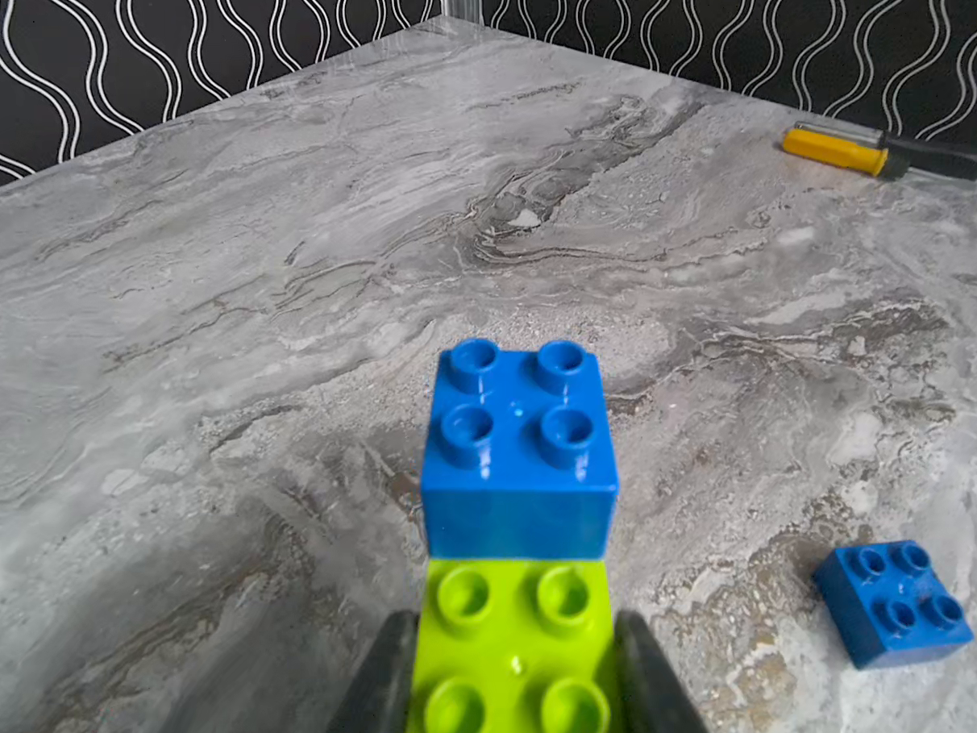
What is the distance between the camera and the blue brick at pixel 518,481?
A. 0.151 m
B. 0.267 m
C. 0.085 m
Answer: C. 0.085 m
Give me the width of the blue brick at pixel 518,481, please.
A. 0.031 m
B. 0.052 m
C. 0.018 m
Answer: A. 0.031 m
